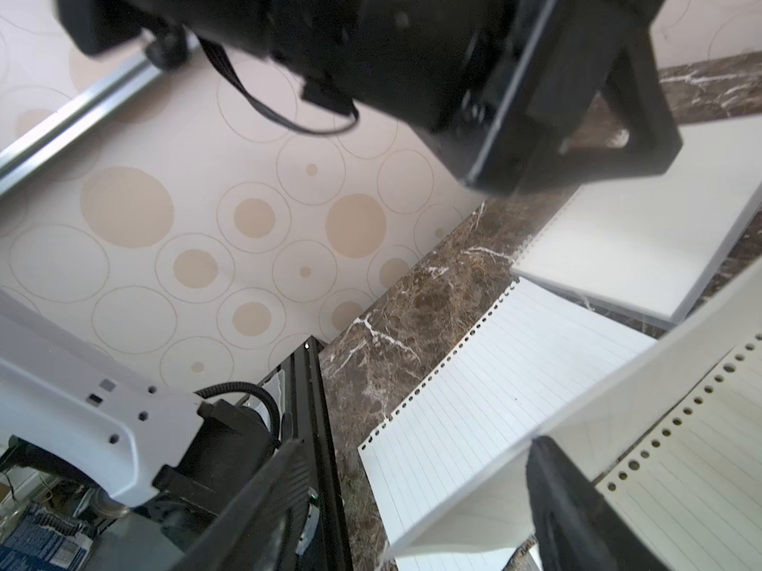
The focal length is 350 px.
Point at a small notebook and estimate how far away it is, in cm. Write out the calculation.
Location: (540, 347)
Edges: (368, 477), (588, 309)
Size in the image = sqrt((588 - 368)**2 + (477 - 309)**2) = 277 px
Physical size ~ 25.5 cm
Distance = focal length * physical size / size in the image = 350 * 25.5 / 277 = 32.2 cm
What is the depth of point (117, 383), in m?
0.243
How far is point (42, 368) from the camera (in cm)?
21.6
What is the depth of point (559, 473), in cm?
7.9
